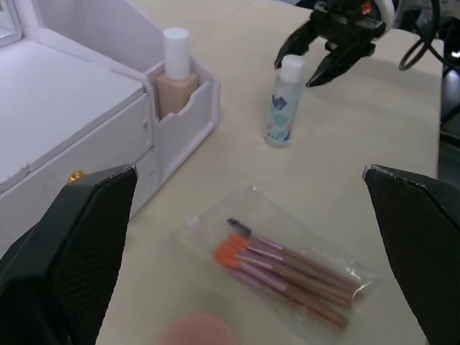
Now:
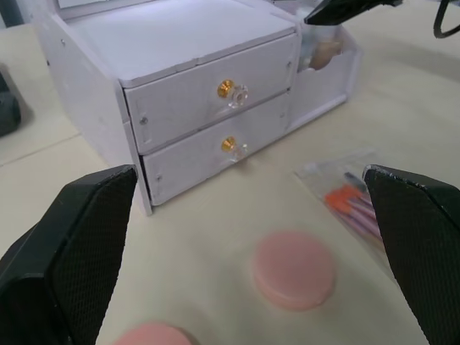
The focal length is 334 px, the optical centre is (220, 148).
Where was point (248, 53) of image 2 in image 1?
[94, 135]
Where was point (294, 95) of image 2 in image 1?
[159, 147]
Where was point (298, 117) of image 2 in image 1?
[169, 164]
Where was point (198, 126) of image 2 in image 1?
hidden
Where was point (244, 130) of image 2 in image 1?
hidden
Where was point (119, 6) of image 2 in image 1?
out of view
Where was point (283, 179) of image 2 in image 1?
[167, 243]
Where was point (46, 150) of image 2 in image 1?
out of view
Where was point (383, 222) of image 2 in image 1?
on the gripper
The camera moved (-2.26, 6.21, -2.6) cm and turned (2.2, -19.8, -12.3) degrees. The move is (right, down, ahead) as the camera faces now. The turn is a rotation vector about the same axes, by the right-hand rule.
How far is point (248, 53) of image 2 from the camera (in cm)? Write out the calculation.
Same point in image 1: (94, 135)
Lens distortion: small
With the camera's turn undone = (94, 135) rotated by (-2.2, 19.8, 12.3) degrees = (218, 135)
Parallax in y = 135 − 53 = 82 px
Pixels from centre = 135 − 148 = -13 px
Depth = (focal length × move down − pixels from centre × move ahead) / parallax = (334 × 6.21 − (-13) × (-2.6)) / 82 = (2074.14 − 33.8) / 82 = 2040.34 / 82 = 24.9 cm
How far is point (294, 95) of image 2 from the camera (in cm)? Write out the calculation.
Same point in image 1: (159, 147)
Lens distortion: small
With the camera's turn undone = (159, 147) rotated by (-2.2, 19.8, 12.3) degrees = (275, 159)
Parallax in y = 159 − 95 = 64 px
Pixels from centre = 159 − 148 = 11 px
Depth = (focal length × move down − pixels from centre × move ahead) / parallax = (334 × 6.21 − 11 × (-2.6)) / 64 = (2074.14 − (-28.6)) / 64 = 2102.74 / 64 = 32.9 cm
